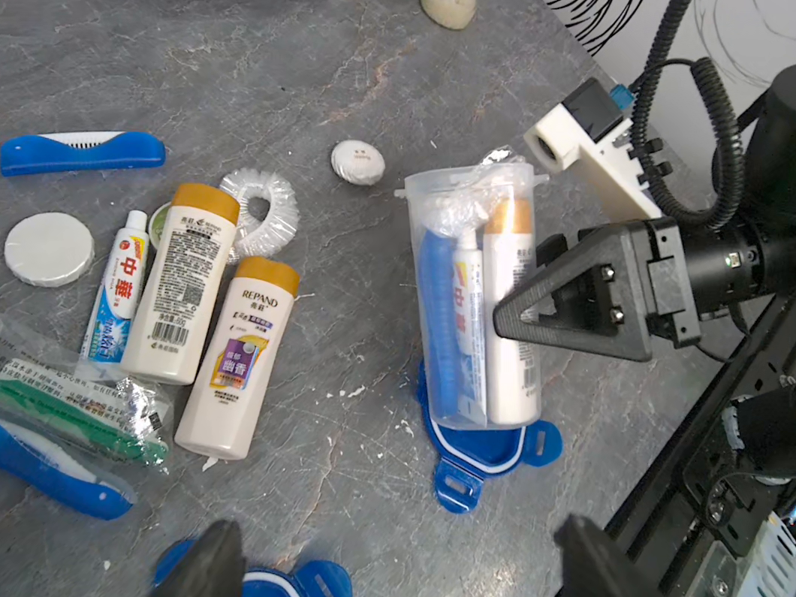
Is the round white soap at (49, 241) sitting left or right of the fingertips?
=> I'm going with left.
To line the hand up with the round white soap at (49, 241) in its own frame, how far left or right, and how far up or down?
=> It's 21.3 centimeters to the left and 4.5 centimeters down.
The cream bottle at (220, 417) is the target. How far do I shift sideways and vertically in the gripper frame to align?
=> The in-plane displacement from the gripper axis to the cream bottle at (220, 417) amounts to 10.0 centimeters to the left and 11.7 centimeters down.
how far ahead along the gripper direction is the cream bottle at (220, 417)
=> 15.1 centimeters forward.
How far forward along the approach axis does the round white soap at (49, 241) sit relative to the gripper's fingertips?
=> Approximately 21.5 centimeters.
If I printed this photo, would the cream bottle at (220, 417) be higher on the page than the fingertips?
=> Yes.
